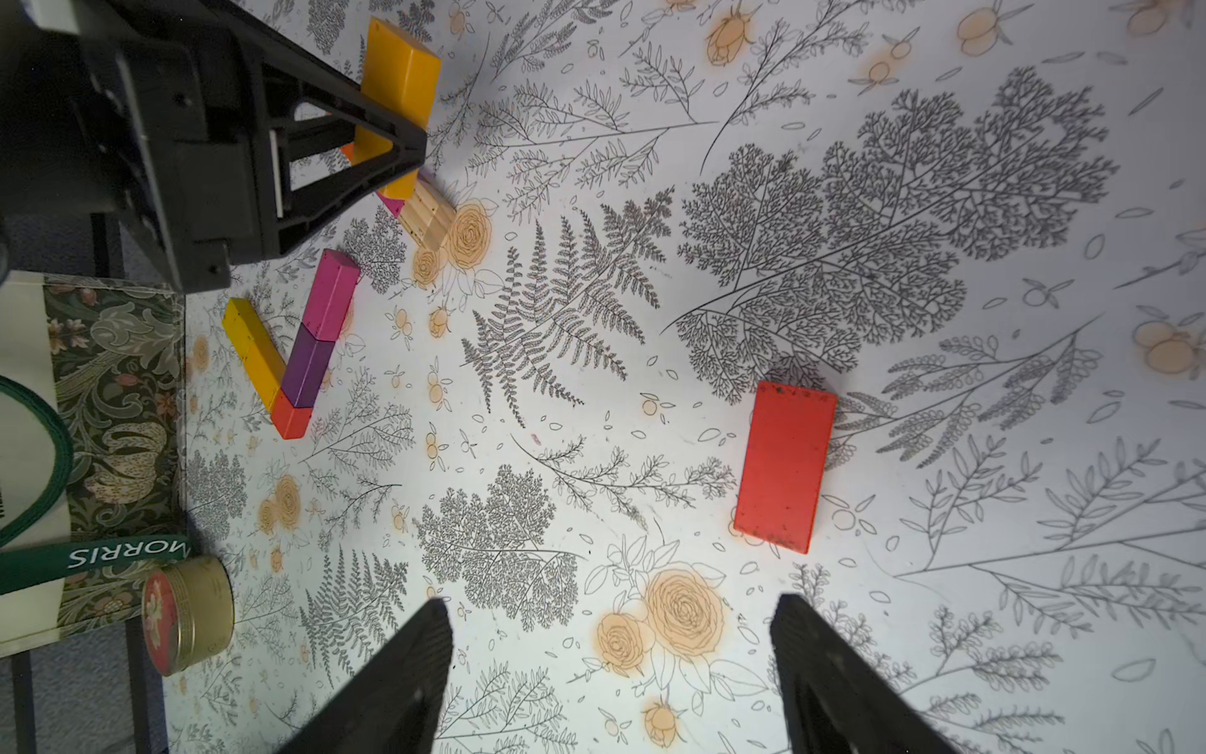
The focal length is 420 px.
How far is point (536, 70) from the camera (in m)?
0.245
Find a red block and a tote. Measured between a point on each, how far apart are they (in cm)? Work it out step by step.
Red block: at (787, 466), depth ~ 16.8 cm
Tote: at (110, 392), depth ~ 43.1 cm
Offset in the image plane ~ 58.1 cm
Depth offset = 43.1 - 16.8 = 26.3 cm
Distance = sqrt(offset in the image plane**2 + depth offset**2) = sqrt(58.1**2 + 26.3**2) = 63.8 cm
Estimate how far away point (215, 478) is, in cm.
44.4
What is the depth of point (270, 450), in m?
0.391
